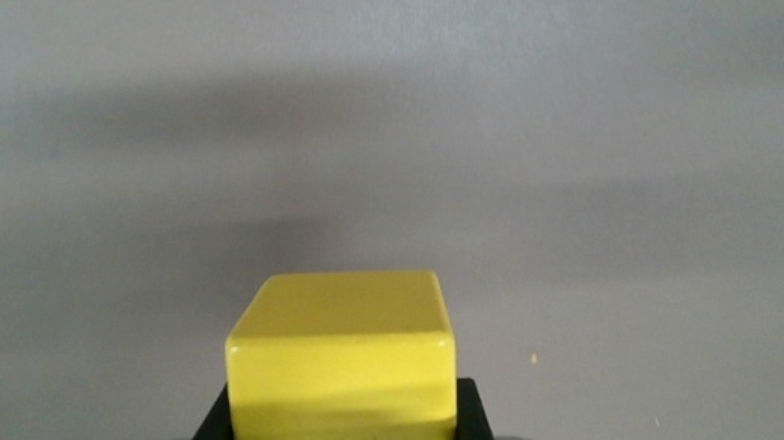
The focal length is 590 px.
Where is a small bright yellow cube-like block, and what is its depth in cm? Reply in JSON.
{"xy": [341, 360], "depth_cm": 12.3}
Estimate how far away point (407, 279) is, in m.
0.16
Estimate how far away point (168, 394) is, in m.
0.30
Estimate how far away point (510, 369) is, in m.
0.30
